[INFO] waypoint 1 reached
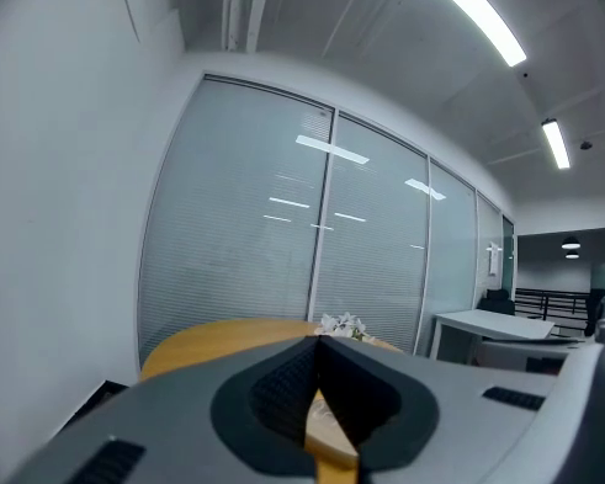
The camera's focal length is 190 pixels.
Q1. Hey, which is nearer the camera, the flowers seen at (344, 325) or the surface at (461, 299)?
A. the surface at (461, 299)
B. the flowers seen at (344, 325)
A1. B

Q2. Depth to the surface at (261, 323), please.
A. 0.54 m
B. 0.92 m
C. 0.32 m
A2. B

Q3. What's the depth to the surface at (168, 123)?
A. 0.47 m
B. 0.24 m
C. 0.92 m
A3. C

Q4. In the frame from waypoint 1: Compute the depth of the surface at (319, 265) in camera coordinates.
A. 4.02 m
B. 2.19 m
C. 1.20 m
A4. C

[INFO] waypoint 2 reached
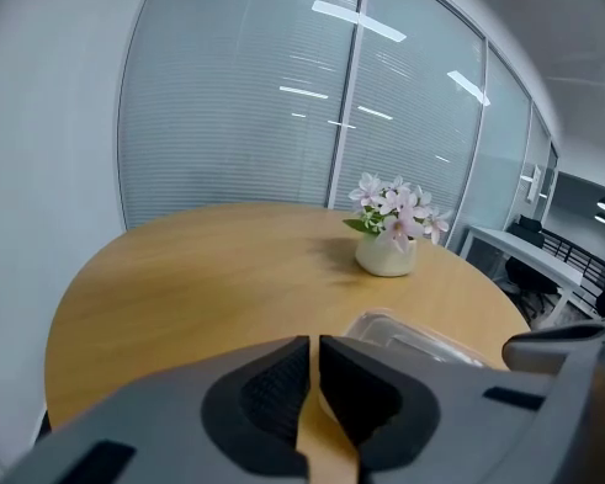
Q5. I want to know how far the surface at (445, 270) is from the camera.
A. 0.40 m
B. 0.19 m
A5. A

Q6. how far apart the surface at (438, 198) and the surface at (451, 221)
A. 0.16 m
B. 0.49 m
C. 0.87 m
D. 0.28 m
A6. D

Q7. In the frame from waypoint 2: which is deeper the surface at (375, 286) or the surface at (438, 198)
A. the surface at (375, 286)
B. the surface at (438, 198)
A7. B

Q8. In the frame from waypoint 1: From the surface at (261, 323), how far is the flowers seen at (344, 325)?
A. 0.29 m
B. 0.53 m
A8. B

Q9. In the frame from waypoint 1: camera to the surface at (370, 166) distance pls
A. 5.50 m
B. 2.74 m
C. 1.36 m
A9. C

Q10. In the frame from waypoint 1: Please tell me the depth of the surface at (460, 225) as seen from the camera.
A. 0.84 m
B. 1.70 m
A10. B

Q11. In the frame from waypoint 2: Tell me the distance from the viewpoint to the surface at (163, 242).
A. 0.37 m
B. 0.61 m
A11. A

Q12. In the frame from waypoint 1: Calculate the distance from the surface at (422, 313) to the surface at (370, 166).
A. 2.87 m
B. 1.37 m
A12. B

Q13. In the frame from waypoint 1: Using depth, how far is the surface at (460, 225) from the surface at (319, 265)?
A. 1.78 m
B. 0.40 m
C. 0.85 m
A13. A

